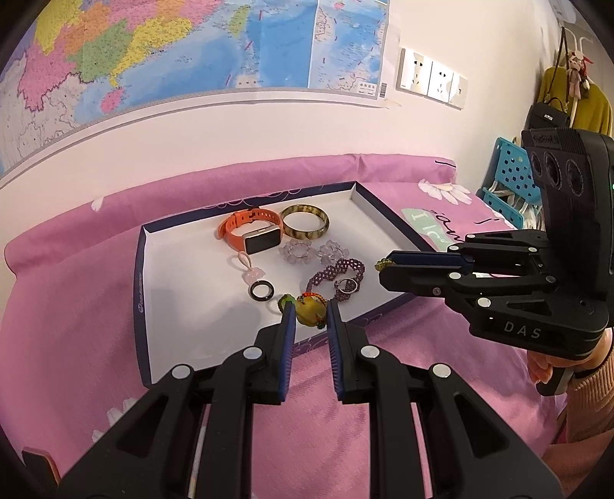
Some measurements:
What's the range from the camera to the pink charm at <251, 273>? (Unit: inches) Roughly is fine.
approximately 9 inches

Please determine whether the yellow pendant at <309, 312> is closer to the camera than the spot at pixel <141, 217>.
yep

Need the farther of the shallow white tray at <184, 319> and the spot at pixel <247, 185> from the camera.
the spot at pixel <247, 185>

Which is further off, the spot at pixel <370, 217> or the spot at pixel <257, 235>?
the spot at pixel <370, 217>

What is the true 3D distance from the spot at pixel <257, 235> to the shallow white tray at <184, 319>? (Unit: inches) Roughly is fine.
approximately 4 inches

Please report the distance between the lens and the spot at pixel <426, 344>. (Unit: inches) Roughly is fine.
approximately 7 inches

